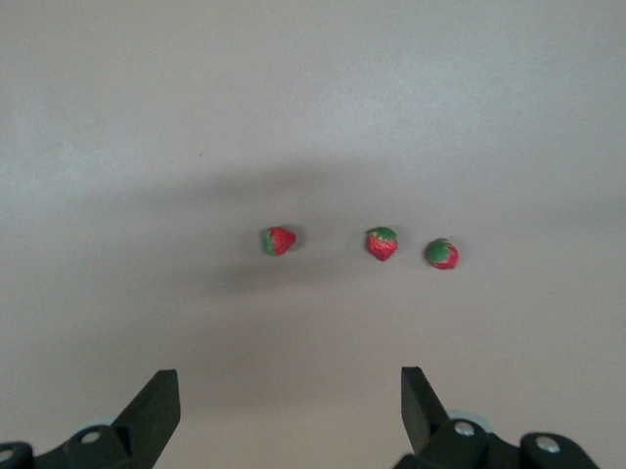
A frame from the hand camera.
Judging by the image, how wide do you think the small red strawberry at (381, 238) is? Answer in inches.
Roughly 1.2in.
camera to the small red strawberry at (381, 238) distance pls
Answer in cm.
Roughly 40.1cm.
